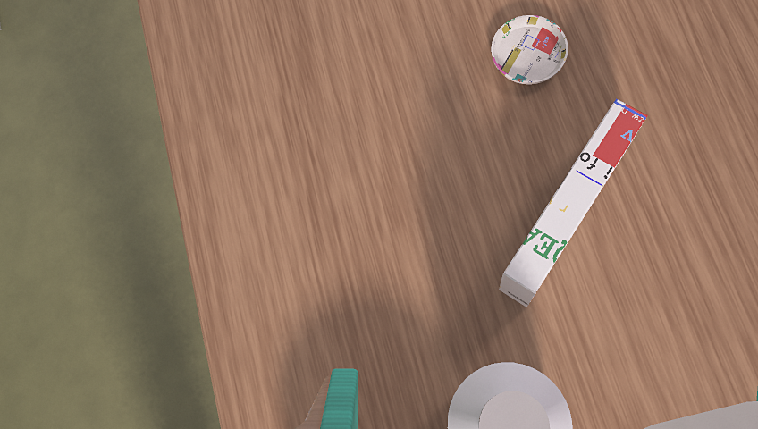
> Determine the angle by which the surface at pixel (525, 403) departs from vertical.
90°
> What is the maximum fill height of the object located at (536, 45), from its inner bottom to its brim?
7 millimeters
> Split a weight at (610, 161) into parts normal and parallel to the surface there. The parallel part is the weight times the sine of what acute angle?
1°
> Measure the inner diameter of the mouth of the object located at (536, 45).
48 millimeters
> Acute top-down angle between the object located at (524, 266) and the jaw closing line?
56°
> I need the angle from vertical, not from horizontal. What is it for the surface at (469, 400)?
35°
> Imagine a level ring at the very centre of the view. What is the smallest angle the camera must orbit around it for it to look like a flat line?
73°
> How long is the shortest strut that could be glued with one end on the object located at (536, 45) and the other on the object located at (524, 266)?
48 millimeters
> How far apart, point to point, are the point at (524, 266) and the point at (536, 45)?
174 millimeters
